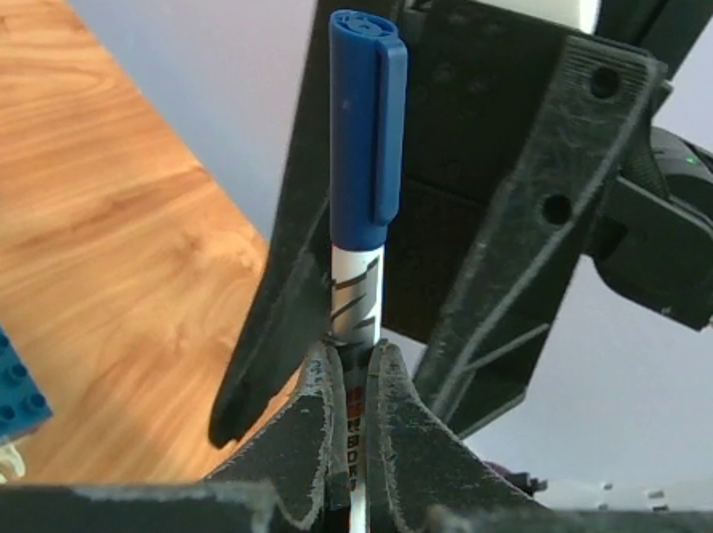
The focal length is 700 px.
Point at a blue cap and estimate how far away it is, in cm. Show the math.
Pixel: (366, 44)
Edge pixels: (331, 130), (403, 130)
Size in the image = 403 - 331 = 72 px
Actual size ~ 1.2 cm
Depth = focal length * actual size / size in the image = 700 * 1.2 / 72 = 11.7 cm
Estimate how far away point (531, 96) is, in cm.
18.2
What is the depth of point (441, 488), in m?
0.076
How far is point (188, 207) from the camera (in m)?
0.589
